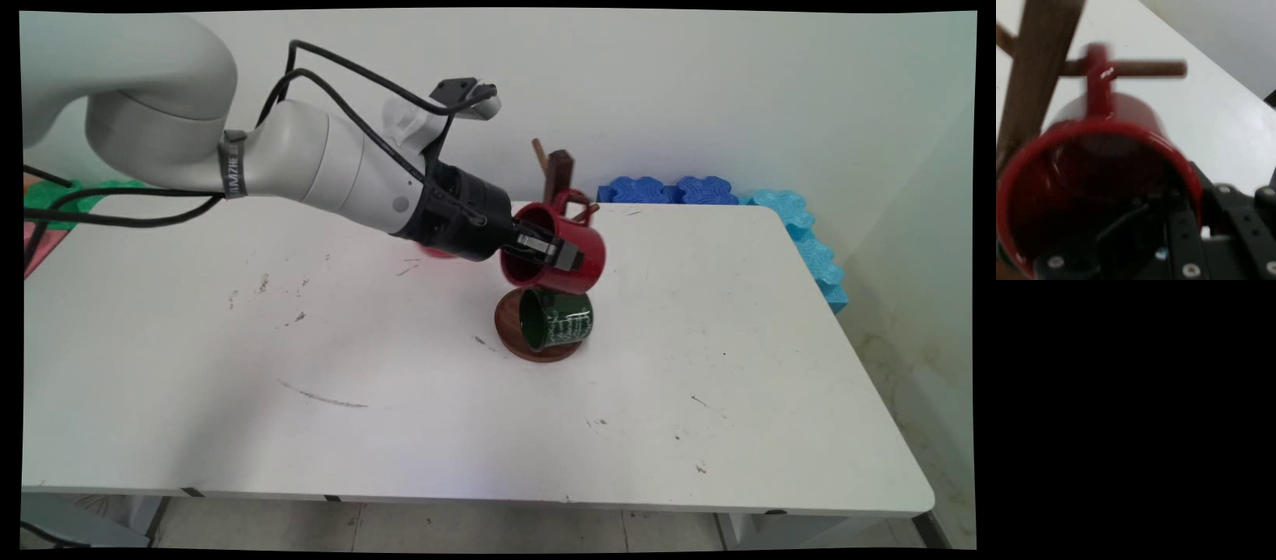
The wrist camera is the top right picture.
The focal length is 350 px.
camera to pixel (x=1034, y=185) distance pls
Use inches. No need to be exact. Looks like 8 in.
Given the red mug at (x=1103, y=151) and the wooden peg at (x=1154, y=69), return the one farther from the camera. Probably the red mug.
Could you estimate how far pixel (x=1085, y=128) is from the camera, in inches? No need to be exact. It's about 6 in away.
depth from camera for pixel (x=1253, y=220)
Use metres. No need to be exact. 0.12 m.
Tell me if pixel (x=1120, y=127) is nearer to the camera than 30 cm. yes
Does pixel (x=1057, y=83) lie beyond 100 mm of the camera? yes
